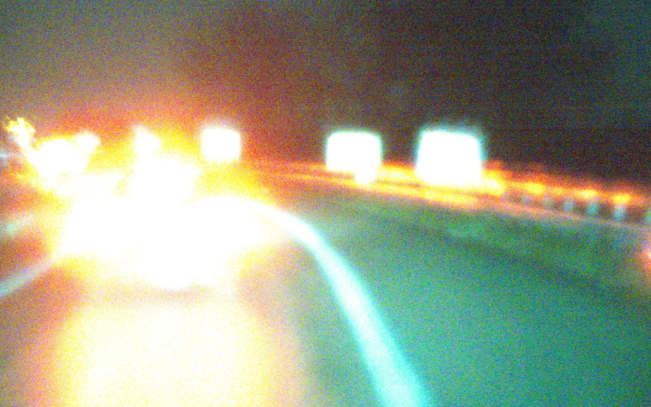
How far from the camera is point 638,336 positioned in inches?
411

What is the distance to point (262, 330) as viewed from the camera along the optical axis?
10947mm

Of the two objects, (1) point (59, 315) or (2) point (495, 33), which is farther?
(2) point (495, 33)

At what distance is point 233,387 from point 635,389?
2799mm

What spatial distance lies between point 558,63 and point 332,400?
3039 cm

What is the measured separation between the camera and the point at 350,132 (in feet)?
133

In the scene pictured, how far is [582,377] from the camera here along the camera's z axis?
873 cm

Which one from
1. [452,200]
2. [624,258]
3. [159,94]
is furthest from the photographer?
[159,94]

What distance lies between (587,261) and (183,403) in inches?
413

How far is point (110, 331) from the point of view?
1074 cm

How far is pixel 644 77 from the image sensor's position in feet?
127

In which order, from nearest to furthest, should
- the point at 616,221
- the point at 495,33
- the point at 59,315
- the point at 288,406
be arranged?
the point at 288,406 < the point at 59,315 < the point at 616,221 < the point at 495,33

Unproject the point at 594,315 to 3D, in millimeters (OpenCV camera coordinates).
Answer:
(2724, 1127, 11926)

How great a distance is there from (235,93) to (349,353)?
1819 inches

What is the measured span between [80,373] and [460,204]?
23107 millimetres

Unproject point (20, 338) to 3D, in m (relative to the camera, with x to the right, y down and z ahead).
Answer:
(-2.69, 1.18, 10.36)

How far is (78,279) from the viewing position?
12.5 m

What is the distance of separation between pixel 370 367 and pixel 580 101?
30.4m

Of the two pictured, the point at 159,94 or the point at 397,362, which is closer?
the point at 397,362

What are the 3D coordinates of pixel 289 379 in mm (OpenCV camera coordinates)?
(-266, 1277, 8602)

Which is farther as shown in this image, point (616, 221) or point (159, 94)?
point (159, 94)

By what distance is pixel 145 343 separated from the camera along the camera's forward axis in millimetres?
10096

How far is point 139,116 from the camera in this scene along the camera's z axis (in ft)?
203
